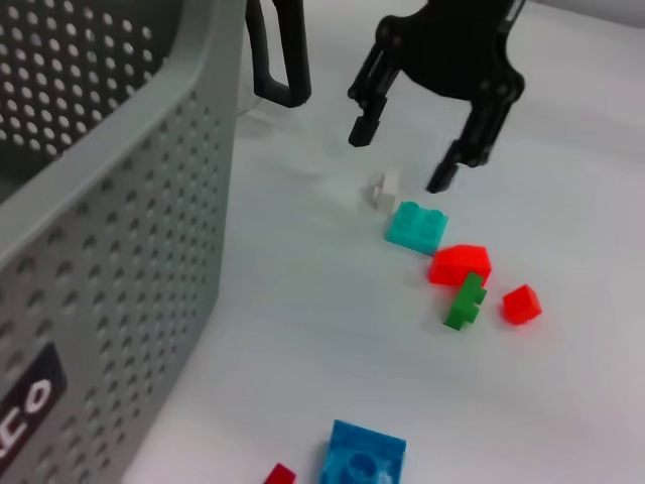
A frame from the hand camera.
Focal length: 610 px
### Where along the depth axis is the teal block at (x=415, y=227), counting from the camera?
About 14.3 in.

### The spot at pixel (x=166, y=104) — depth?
About 6.0 in.

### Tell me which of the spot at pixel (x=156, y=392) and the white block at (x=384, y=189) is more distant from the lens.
The white block at (x=384, y=189).

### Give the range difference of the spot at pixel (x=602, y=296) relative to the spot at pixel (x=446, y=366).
About 2.1 in.

